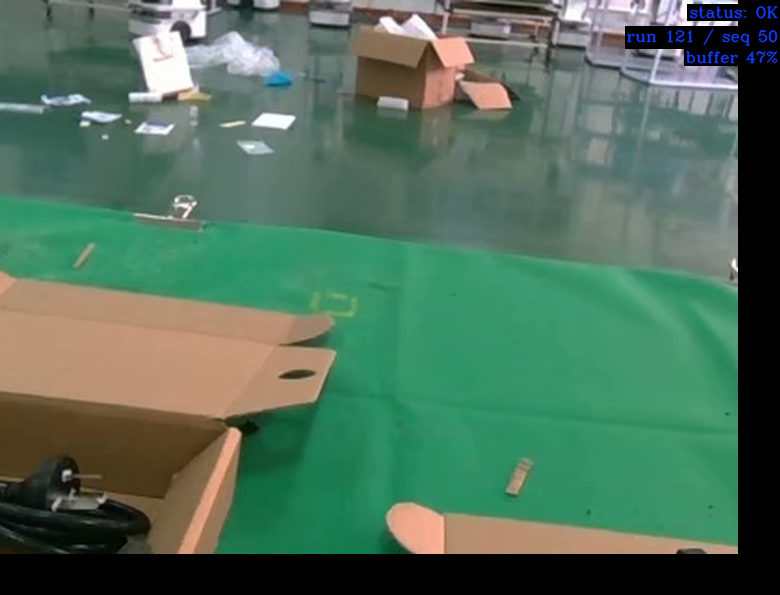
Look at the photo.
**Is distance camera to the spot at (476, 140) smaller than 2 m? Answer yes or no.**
no

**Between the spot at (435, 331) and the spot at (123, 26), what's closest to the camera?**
The spot at (435, 331), it seems.

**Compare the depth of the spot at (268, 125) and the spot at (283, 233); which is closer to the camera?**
The spot at (283, 233) is nearer the lens.

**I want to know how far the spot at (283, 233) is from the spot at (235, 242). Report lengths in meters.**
About 0.05 m.

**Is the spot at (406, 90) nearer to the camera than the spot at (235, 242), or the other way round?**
Looks like the spot at (235, 242).

